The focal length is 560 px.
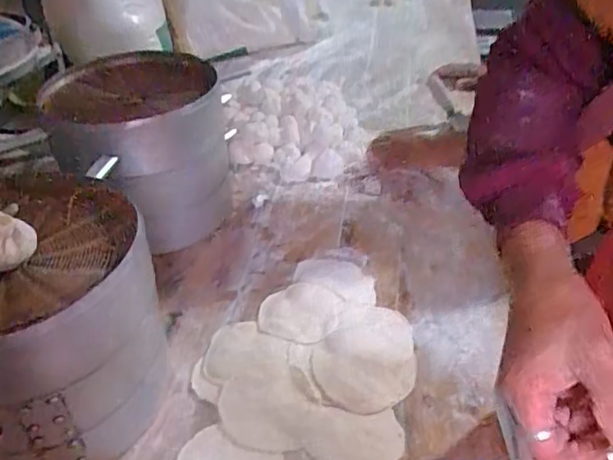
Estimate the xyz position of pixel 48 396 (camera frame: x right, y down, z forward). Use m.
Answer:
(-0.252, 0.162, 0.531)

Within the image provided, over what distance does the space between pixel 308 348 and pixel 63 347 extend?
33.5 centimetres

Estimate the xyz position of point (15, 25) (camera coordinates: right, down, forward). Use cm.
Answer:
(-53.0, -37.1, 100.6)

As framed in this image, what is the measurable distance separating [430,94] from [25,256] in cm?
109.6

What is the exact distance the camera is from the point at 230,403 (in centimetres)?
69.1

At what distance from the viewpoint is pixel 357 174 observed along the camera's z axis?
3.714 feet

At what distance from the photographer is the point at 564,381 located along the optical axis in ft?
1.102

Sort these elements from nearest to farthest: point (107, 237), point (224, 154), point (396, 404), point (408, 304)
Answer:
point (107, 237), point (396, 404), point (408, 304), point (224, 154)

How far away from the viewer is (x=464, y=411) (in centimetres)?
70.3

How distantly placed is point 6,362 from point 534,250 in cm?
45.2

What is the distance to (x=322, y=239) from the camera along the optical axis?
1.006m

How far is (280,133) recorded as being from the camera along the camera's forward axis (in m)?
1.202

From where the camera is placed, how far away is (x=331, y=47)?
1817 millimetres

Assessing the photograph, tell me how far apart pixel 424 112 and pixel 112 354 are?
1065 millimetres

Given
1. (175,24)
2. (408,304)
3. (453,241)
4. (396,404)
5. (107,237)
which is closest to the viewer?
(107,237)

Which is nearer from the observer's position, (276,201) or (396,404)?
(396,404)

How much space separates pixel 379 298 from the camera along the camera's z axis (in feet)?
2.878

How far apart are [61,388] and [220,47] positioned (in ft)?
5.521

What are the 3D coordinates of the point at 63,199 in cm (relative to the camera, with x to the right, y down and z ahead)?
(-30.6, -3.9, 69.3)

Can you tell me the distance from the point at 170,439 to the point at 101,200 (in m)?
0.307

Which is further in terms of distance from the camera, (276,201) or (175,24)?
(175,24)

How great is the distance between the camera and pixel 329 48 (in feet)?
5.914

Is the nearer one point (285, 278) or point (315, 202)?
point (285, 278)
